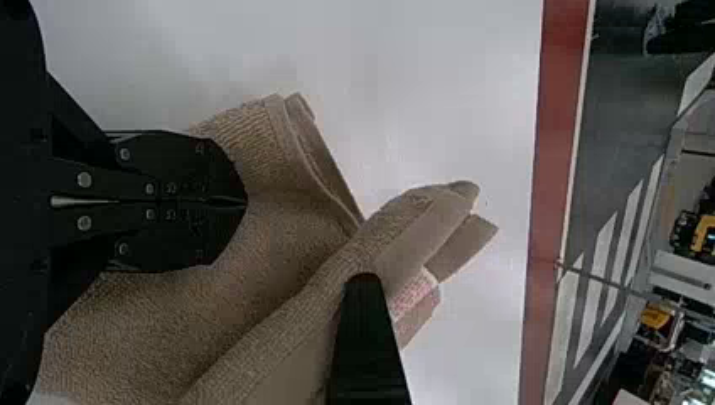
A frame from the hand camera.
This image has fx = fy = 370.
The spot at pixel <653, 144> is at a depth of 3.97 m.
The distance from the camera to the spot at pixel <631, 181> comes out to 3.78 m.
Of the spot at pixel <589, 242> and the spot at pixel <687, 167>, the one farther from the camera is the spot at pixel <687, 167>.
